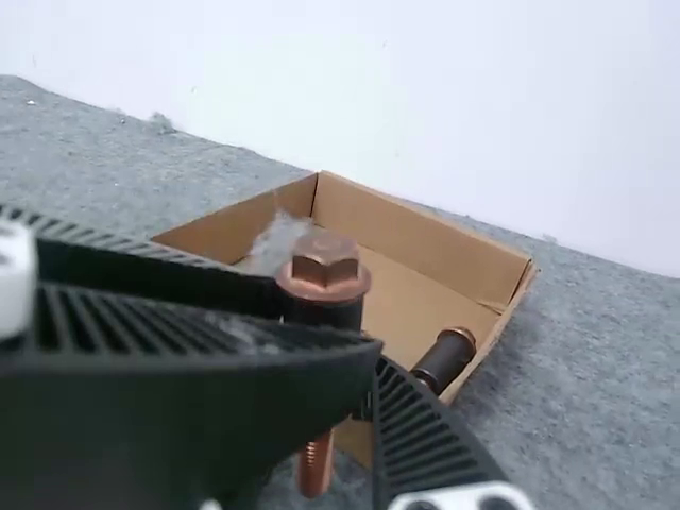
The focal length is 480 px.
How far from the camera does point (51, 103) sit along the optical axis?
0.528 metres

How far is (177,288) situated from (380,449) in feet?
0.171

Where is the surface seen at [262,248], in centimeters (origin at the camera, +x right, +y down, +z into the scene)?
(-5.5, -0.5, 30.1)

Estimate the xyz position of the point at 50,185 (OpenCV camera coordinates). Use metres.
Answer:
(-0.224, -0.053, 0.360)

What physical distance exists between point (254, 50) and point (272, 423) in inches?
16.93

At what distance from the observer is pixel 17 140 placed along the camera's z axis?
420mm

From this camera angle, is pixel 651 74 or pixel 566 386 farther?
pixel 651 74

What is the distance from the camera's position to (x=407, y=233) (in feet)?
1.022

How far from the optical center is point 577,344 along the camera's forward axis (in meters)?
0.285

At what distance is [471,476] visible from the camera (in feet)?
0.259

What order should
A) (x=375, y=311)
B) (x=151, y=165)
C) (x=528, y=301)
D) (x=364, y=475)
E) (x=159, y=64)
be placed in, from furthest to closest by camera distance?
(x=159, y=64), (x=151, y=165), (x=528, y=301), (x=375, y=311), (x=364, y=475)

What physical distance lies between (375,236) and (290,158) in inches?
7.34

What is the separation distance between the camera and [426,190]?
16.87 inches

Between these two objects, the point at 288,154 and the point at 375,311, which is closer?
the point at 375,311

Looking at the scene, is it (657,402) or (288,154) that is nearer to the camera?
(657,402)

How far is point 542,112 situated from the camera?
0.362 metres

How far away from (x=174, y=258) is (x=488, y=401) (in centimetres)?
18.1

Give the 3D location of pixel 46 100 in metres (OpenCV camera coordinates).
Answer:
(-0.339, -0.174, 0.536)

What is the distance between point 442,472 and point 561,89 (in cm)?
34.2

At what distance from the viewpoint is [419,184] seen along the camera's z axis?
42.9 cm

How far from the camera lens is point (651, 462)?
0.215 metres

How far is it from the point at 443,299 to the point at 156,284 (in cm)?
22.5

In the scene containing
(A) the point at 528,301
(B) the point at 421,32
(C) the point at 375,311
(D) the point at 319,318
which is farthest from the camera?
(B) the point at 421,32
